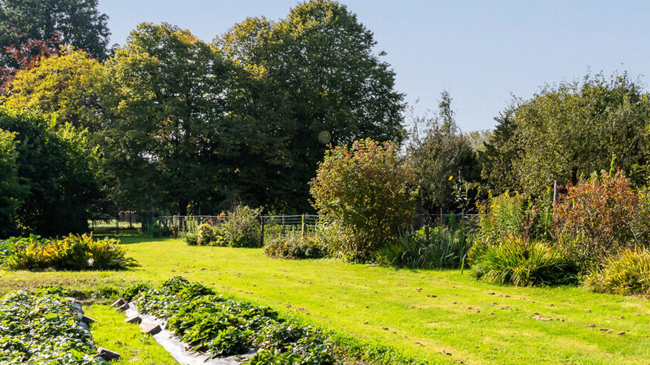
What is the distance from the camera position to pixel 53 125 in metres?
32.0

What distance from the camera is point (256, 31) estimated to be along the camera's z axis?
36.3 metres

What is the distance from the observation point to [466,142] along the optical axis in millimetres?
28455

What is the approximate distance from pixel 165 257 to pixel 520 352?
46.0ft

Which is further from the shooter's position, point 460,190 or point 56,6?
point 56,6

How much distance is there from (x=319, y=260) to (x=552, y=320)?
9.77 m

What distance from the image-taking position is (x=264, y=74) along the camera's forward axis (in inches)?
1399

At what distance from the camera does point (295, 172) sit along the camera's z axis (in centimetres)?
3647

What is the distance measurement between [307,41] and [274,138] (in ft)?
18.1

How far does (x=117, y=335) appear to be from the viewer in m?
7.61

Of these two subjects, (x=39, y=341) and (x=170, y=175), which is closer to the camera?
(x=39, y=341)

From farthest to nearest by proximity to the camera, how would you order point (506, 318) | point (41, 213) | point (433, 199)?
point (41, 213) → point (433, 199) → point (506, 318)

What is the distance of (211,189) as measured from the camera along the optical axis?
35.2 meters

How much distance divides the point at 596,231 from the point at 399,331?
17.3 feet

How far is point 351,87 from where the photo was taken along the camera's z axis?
36580 millimetres

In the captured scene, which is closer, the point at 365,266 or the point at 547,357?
the point at 547,357

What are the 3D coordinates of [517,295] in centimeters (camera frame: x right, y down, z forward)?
(295, 174, 958)

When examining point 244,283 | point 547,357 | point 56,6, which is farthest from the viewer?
point 56,6

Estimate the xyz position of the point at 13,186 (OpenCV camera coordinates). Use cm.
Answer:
(-1088, 24, 2551)

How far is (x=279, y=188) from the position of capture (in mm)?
36740

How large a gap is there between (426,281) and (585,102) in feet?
46.0

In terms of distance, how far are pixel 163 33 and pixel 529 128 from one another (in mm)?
19435

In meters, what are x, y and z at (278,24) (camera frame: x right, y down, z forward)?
(-2.22, -8.23, 35.85)
